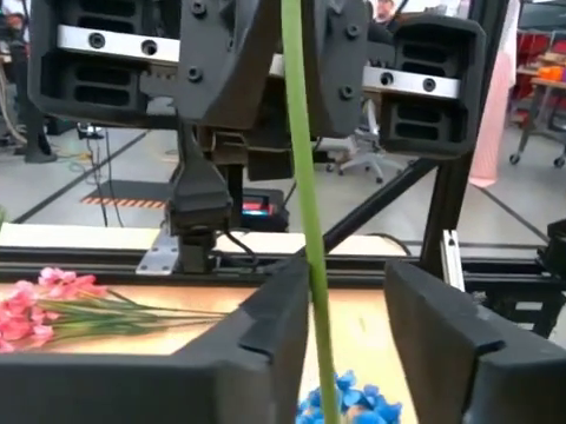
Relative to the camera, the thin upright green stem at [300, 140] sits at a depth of 10.3 centimeters.
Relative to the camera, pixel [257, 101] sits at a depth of 13.0 centimeters.
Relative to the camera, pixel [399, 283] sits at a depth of 9.4 centimeters.
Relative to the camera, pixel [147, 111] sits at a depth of 17.3 centimeters.
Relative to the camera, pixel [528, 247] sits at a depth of 262.5 centimeters.
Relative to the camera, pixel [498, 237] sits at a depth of 278.4 centimeters.
